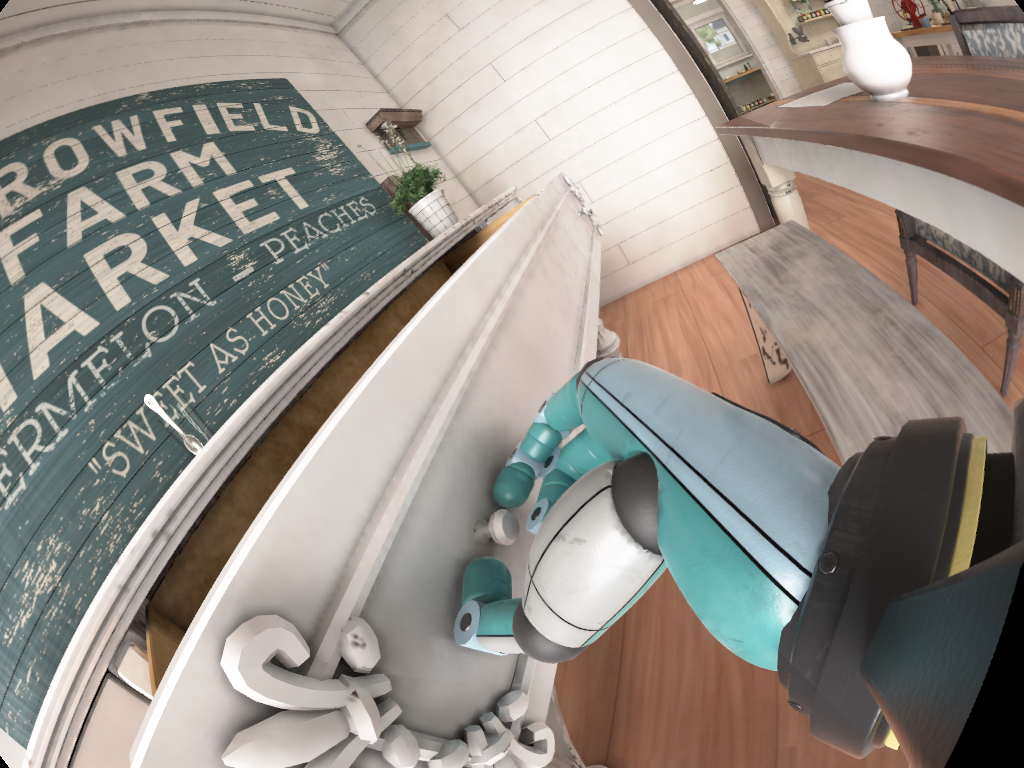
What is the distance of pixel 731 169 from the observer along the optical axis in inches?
68.09

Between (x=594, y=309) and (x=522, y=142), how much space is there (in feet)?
6.40

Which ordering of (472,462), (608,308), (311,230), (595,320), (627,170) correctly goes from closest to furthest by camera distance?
(472,462) → (595,320) → (311,230) → (627,170) → (608,308)

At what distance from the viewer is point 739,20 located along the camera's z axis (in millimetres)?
2410

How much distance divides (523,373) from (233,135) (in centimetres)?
134.1

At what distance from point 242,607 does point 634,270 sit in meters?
2.49

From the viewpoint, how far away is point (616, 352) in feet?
5.08

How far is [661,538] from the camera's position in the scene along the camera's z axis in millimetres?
72

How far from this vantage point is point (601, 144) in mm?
1853

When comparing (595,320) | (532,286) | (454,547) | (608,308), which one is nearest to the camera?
(454,547)

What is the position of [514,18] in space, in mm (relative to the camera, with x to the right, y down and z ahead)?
(14, -2073, 1457)

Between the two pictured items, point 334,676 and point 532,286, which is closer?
point 334,676

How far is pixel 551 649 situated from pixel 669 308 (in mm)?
2074

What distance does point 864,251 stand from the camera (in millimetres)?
1159

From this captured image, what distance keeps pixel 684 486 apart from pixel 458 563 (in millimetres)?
122

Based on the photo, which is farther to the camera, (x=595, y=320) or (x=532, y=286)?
(x=595, y=320)

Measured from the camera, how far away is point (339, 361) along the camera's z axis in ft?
2.06

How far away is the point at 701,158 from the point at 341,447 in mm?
2389

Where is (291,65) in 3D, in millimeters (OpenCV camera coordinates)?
(-1081, -1562, 1179)

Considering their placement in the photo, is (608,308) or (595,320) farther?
(608,308)

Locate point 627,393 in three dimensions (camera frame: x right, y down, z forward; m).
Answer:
(0.033, 0.003, 0.107)

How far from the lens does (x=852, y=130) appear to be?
0.33 m

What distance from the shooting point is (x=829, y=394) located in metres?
0.47
